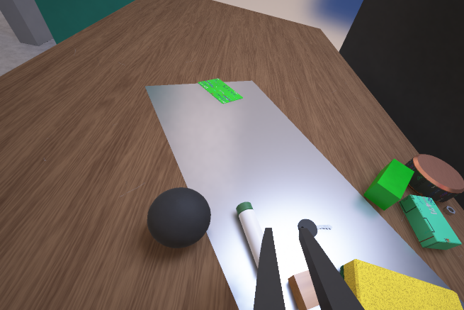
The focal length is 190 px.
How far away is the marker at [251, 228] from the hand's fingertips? 6.1 centimeters
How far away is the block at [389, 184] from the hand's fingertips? 21.3 centimeters
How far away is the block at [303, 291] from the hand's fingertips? 7.0 centimeters
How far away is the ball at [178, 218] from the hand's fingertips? 8.8 centimeters
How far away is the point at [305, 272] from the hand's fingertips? 6.7 centimeters
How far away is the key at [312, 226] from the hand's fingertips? 10.2 centimeters
